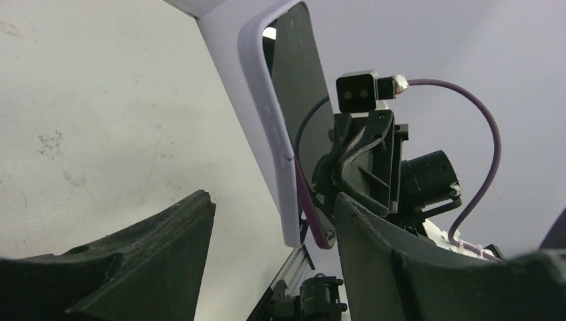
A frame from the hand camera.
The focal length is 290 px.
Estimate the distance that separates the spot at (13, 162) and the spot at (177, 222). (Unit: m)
It comes to 0.290 m.
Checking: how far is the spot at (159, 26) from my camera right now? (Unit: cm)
It's 62.8 cm away.
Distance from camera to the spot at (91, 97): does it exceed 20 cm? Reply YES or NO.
YES
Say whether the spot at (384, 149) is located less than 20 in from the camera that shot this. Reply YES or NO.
YES
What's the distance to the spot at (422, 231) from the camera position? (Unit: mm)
Roughly 378 mm.
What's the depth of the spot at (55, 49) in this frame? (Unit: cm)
Close to 37.4 cm.
